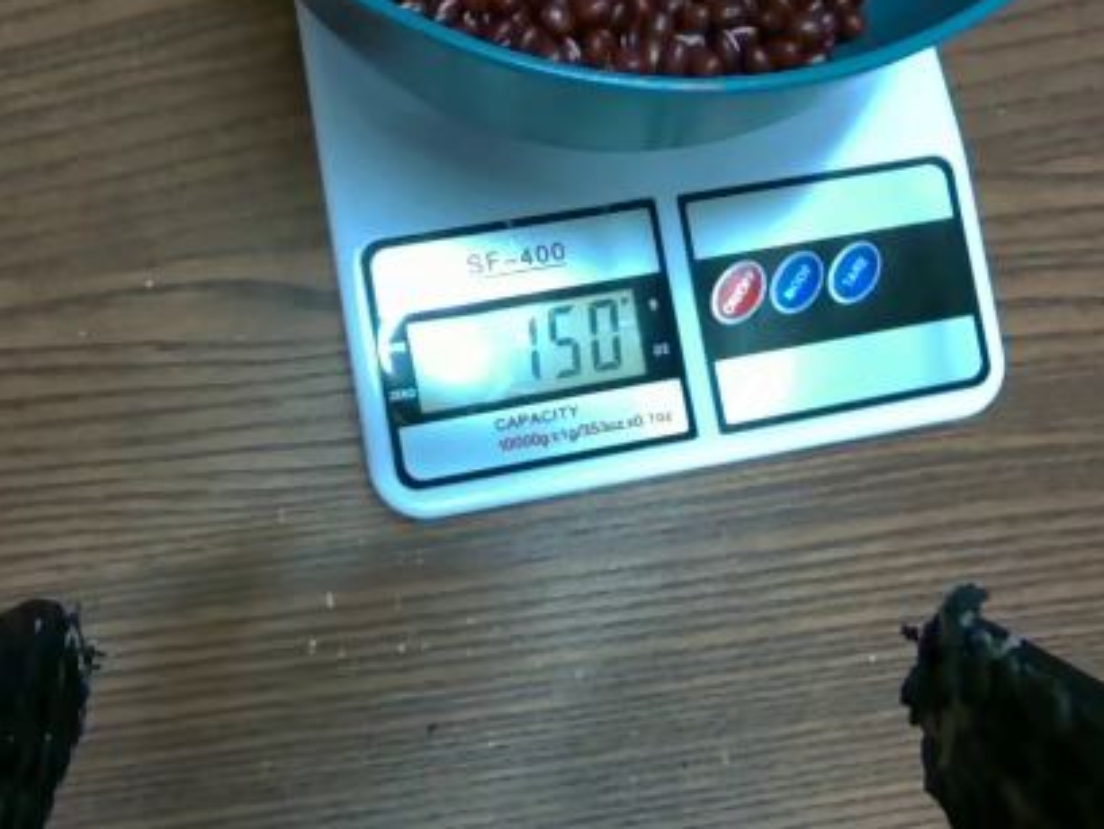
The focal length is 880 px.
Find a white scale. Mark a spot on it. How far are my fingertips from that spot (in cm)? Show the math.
Where the fingertips would meet: pixel (506, 656), depth: about 9.5 cm
White scale: pixel (651, 314), depth: about 20.1 cm
Ahead = object depth - fingertip depth = 20.1 - 9.5 = 10.6 cm
Right of the fingertips: about 3.2 cm
Down from the fingertips: about -4.1 cm
Straight-line distance = sqrt(ahead^2 + right^2 + down^2) = sqrt(10.6^2 + 3.2^2 + (-4.1)^2) = 11.8 cm
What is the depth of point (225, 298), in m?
0.213
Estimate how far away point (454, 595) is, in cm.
20.4
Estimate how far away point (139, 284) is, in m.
0.212
